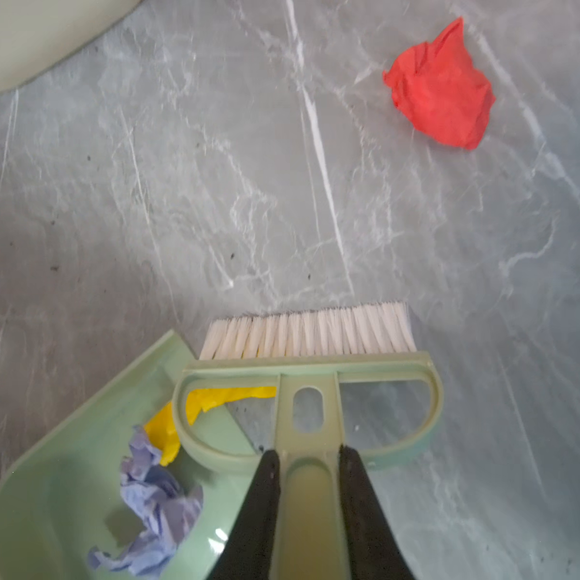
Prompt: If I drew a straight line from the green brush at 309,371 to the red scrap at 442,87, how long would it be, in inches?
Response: 6.5 inches

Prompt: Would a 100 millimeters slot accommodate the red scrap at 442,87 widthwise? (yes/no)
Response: yes

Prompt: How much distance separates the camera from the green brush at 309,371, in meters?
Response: 0.122 meters

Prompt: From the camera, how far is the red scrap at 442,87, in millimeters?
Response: 185 millimeters

